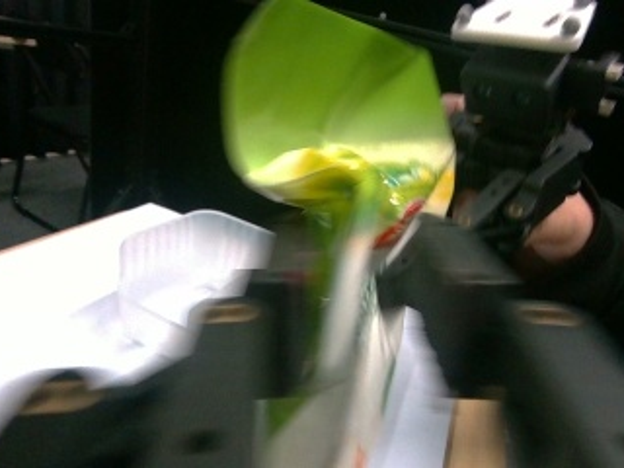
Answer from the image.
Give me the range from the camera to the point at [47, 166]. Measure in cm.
Its depth is about 239.4 cm.
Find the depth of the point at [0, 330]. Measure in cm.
Close to 37.2 cm.
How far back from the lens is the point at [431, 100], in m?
The depth is 0.156 m.
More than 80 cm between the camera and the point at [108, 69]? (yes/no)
yes
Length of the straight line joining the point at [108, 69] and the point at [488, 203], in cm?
It's about 147.4 cm.
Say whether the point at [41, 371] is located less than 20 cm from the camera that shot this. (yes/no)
no
